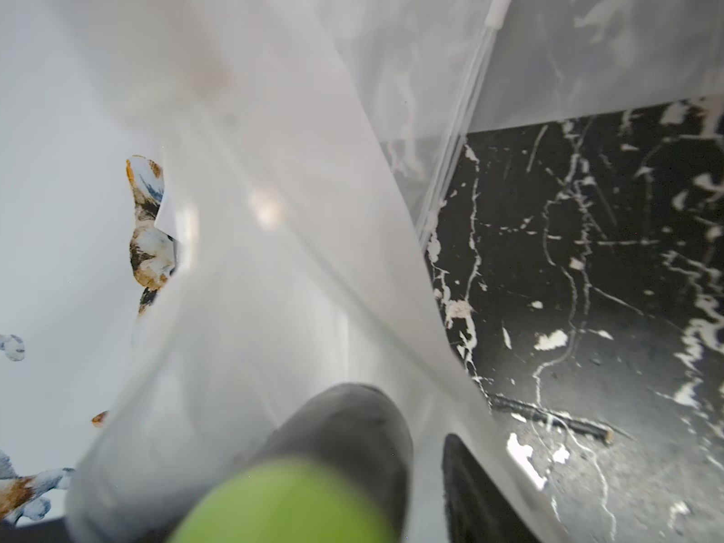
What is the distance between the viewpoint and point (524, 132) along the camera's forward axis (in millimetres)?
146

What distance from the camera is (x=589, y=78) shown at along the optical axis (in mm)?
129

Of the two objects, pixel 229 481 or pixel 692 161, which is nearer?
pixel 229 481

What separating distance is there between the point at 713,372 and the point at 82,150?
63.8 cm

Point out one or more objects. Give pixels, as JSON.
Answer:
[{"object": "dark eggplant", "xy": [348, 439]}, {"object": "bag", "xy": [250, 283]}]

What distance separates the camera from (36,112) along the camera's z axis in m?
0.394

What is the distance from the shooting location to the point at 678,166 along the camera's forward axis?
11.4cm

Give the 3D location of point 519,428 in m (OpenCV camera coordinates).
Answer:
(0.084, 0.077, 0.158)

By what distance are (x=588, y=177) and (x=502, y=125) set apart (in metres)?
0.046

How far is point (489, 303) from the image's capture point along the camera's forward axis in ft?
0.536

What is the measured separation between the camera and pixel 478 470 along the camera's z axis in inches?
2.92

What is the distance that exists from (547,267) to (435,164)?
79mm

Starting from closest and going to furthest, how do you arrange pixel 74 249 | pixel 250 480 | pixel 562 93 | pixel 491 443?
pixel 250 480 < pixel 562 93 < pixel 491 443 < pixel 74 249

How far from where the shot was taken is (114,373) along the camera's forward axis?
470mm

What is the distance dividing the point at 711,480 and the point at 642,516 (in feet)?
0.100

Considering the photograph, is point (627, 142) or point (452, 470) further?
point (627, 142)

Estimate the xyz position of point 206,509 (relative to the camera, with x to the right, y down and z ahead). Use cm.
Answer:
(-3.4, 4.9, 6.7)

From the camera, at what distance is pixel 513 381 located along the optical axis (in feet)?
0.520
